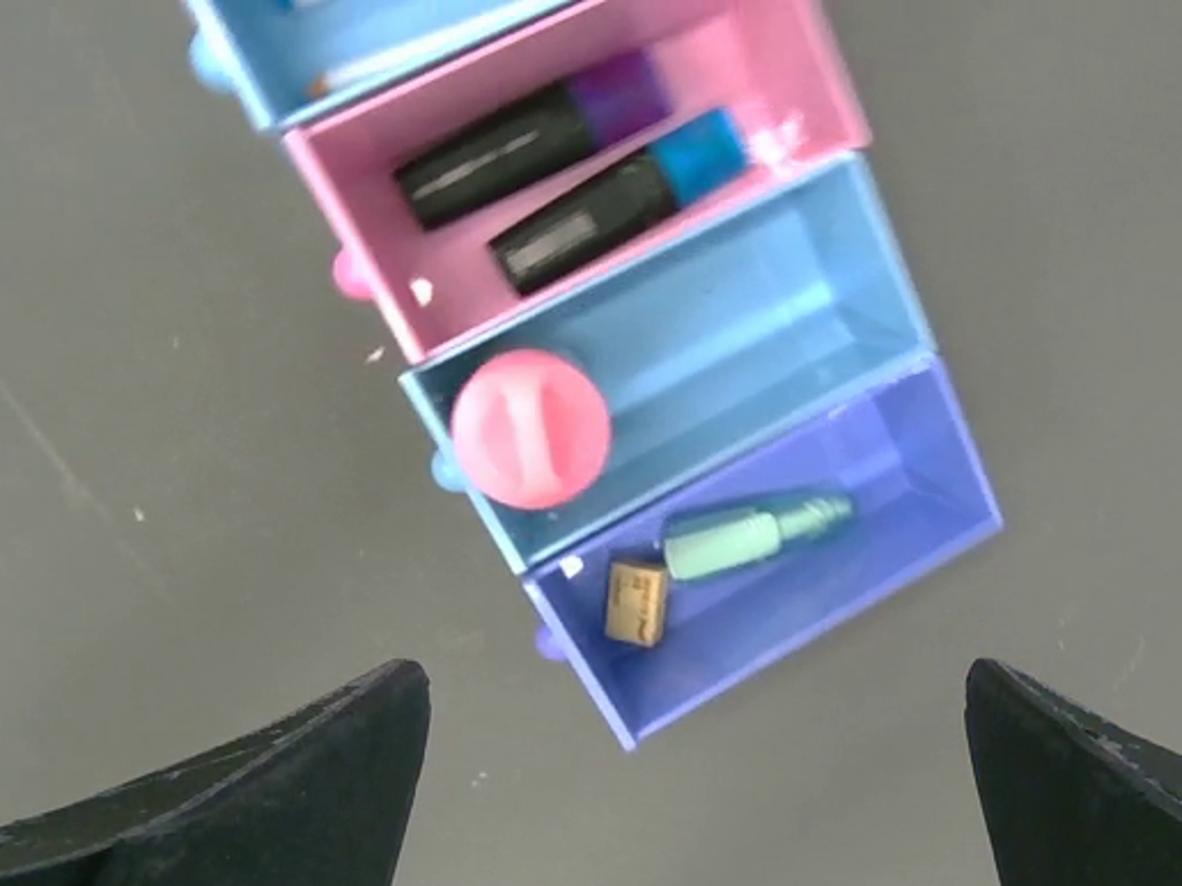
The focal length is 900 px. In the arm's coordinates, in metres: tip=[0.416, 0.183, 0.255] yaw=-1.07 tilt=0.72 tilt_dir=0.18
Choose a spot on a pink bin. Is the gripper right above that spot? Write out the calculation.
Pink bin: at (756, 56)
Spot straight below the gripper: (565, 519)
Offset right in the picture: about 0.078 m
Offset up in the picture: about 0.169 m
Picture right, in the arm's axes = (cos(yaw), sin(yaw)) = (cos(-1.07), sin(-1.07)) = (0.480, -0.877)
Picture up, in the arm's axes = (-sin(yaw), cos(yaw)) = (0.877, 0.480)
Move = offset right * picture right + offset up * picture up = 0.078 * (0.480, -0.877) + 0.169 * (0.877, 0.480) = (0.186, 0.013) m
Goal = tip + move = (0.416, 0.183) + (0.186, 0.013) = (0.602, 0.196) m
Length of the move = sqrt(0.186^2 + 0.013^2) = 0.186 m
Lined up (within 0.02 m)? 0.186 >= 0.02, so no
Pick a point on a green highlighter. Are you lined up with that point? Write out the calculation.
Green highlighter: at (714, 542)
Spot straight below the gripper: (565, 519)
Offset right in the picture: about 0.066 m
Offset up in the picture: about -0.018 m
Picture right, in the arm's axes = (cos(yaw), sin(yaw)) = (cos(-1.07), sin(-1.07)) = (0.480, -0.877)
Picture up, in the arm's axes = (-sin(yaw), cos(yaw)) = (0.877, 0.480)
Move = offset right * picture right + offset up * picture up = 0.066 * (0.480, -0.877) + (-0.018) * (0.877, 0.480) = (0.016, -0.067) m
Goal = tip + move = (0.416, 0.183) + (0.016, -0.067) = (0.432, 0.116) m
Length of the move = sqrt(0.016^2 + (-0.067)^2) = 0.069 m
Lined up (within 0.02 m)? 0.069 >= 0.02, so no
